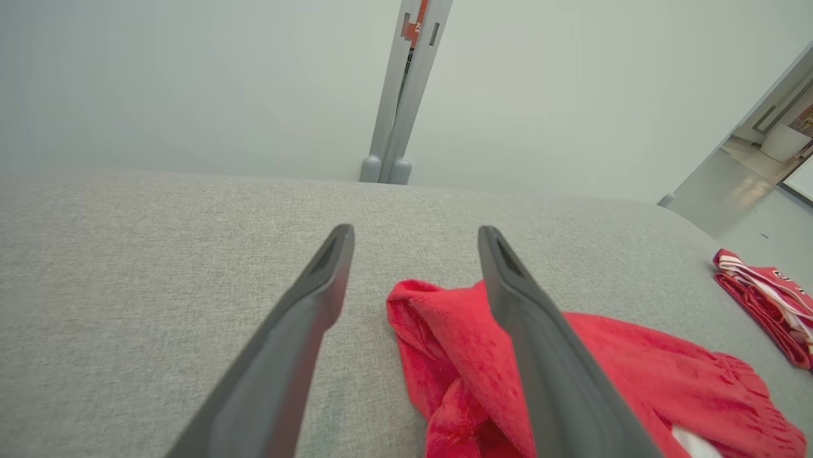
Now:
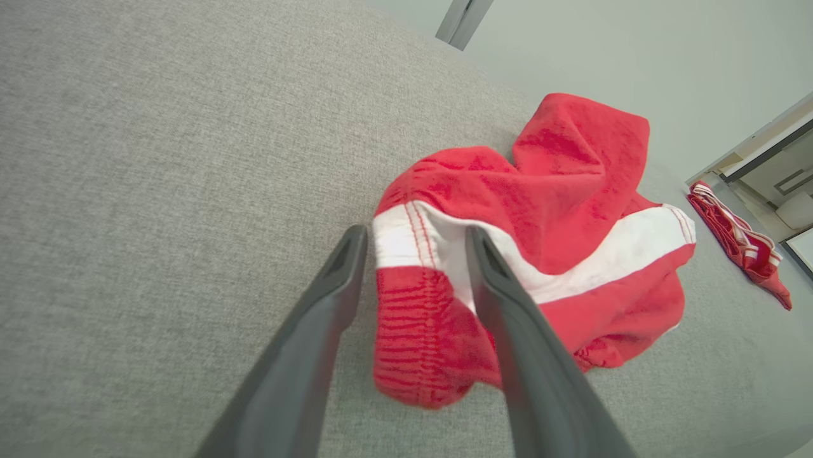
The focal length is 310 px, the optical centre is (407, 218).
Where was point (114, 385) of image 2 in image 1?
out of view
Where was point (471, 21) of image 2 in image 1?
[406, 112]
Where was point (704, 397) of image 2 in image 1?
out of view
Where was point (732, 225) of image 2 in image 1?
[780, 309]
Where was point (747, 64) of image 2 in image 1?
[715, 62]
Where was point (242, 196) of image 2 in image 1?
out of view
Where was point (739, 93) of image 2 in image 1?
[714, 90]
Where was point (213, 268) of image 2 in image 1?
out of view
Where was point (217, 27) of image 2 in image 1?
out of view
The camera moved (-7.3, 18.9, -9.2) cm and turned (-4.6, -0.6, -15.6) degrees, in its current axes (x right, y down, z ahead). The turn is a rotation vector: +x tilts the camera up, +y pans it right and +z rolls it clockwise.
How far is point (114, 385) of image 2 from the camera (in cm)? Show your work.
Same point in image 1: out of view, so can't triangulate
Estimated depth ≈ 9.3 cm
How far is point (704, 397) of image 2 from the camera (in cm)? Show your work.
Same point in image 1: out of view, so can't triangulate
Estimated depth ≈ 22.9 cm
